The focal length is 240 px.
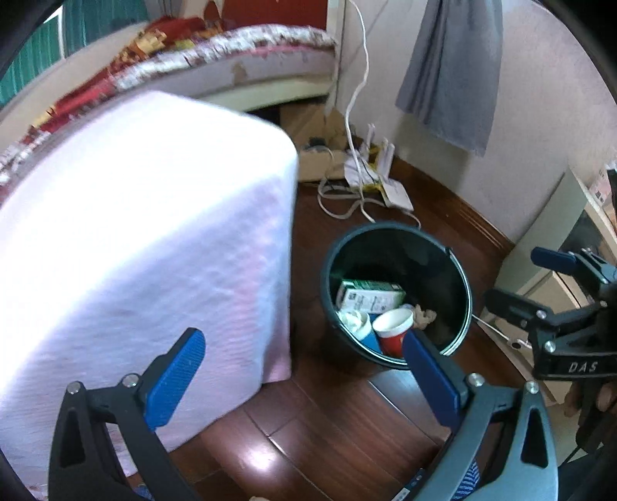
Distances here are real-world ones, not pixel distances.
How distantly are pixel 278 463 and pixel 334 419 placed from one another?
0.15m

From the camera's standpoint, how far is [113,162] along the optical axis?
5.94 inches

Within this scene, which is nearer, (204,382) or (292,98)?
(204,382)

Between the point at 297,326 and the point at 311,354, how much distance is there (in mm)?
73

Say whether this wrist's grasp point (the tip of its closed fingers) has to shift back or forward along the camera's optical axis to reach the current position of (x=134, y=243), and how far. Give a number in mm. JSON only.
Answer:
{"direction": "back", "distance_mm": 25}

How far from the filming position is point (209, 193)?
124 millimetres

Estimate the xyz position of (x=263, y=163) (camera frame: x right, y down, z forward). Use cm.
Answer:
(-2.4, -6.2, 13.7)

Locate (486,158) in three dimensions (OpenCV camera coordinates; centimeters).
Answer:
(61.3, -34.8, 54.3)

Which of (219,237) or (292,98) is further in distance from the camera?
(292,98)

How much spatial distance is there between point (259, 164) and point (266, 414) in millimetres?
466

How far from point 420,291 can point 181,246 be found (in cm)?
43.4

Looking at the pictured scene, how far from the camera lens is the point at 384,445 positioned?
366 mm

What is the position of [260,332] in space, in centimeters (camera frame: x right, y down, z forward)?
(-4.4, 7.6, 24.7)

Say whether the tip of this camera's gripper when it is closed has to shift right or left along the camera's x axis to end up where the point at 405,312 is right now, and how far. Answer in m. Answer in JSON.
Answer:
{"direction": "right", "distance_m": 0.186}

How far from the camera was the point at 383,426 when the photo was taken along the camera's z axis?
393 mm

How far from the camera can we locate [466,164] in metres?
0.62

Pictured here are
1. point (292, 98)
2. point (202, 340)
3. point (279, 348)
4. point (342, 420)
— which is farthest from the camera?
point (292, 98)

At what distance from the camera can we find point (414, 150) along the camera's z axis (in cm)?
76.3

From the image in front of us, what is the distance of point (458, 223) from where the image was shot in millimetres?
731

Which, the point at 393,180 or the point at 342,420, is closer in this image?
the point at 342,420

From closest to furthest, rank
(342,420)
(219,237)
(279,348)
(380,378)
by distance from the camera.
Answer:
(219,237), (279,348), (342,420), (380,378)

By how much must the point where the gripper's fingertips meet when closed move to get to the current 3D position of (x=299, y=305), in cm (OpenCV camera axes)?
(-0.4, 6.6, 42.8)

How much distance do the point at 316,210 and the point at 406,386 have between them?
0.57 metres

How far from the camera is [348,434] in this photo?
387mm

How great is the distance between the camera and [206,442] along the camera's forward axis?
36.2cm

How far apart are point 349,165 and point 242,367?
2.597 ft

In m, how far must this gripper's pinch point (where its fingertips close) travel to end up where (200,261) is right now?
0.07
